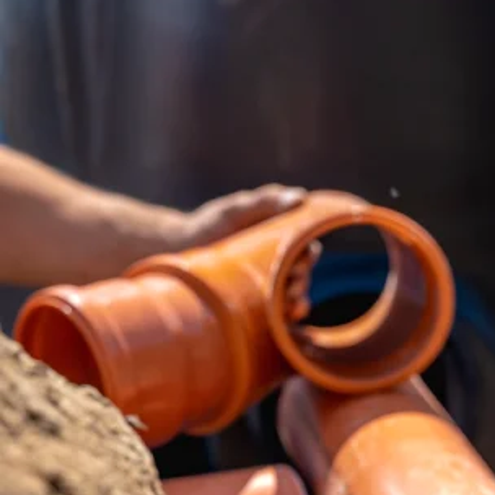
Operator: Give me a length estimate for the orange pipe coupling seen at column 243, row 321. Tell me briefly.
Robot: Maybe 0.29 metres.
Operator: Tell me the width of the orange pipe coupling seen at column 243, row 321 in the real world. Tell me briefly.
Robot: Something like 0.11 metres.
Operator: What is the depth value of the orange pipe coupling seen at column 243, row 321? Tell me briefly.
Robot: Somewhere near 1.39 metres.
